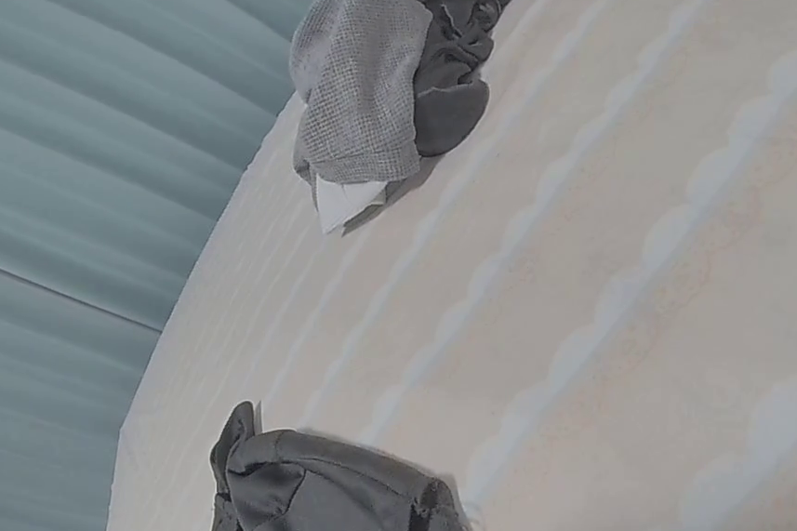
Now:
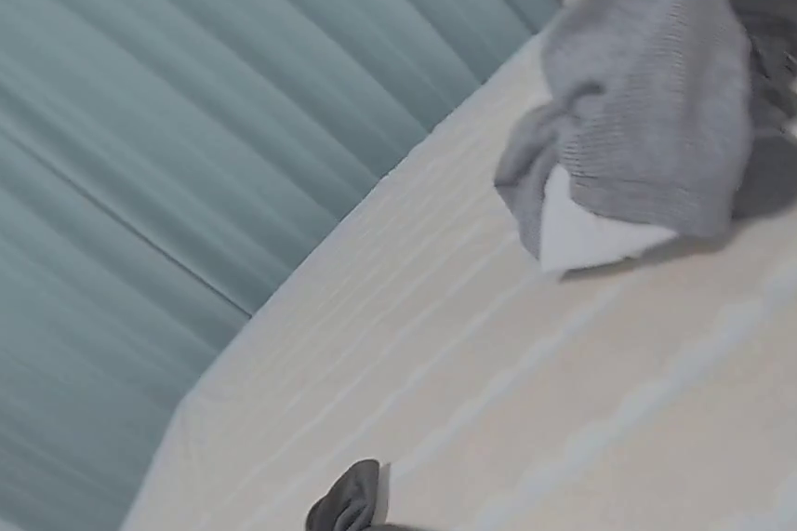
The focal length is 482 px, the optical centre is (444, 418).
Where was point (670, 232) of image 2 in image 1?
[381, 182]
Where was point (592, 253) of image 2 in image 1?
[348, 210]
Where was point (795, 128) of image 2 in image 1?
[479, 70]
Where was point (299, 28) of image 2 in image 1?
[136, 55]
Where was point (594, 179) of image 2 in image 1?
[323, 162]
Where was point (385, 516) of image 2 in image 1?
[257, 434]
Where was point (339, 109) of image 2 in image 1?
[192, 119]
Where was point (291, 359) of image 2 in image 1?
[196, 355]
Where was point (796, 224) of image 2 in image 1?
[465, 147]
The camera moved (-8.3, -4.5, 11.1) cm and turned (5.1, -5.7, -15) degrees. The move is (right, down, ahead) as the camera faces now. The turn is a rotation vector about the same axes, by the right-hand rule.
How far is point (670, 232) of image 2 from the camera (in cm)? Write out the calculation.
Same point in image 1: (381, 182)
Lens distortion: too large to triangulate
Depth by eye ≈ 21.6 cm
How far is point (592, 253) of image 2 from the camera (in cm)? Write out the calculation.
Same point in image 1: (348, 210)
Lens distortion: too large to triangulate
Depth by eye ≈ 25.6 cm
